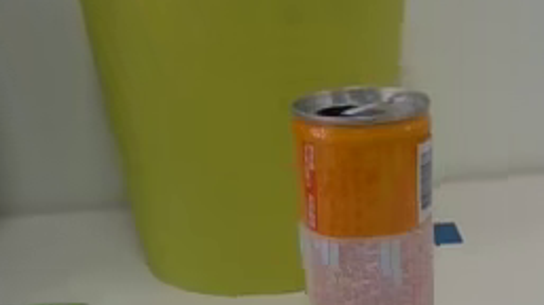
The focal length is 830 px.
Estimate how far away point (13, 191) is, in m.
0.617
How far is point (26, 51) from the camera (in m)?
0.577
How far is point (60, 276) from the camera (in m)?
0.509
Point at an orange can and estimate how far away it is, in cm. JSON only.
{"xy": [365, 176], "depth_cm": 29.3}
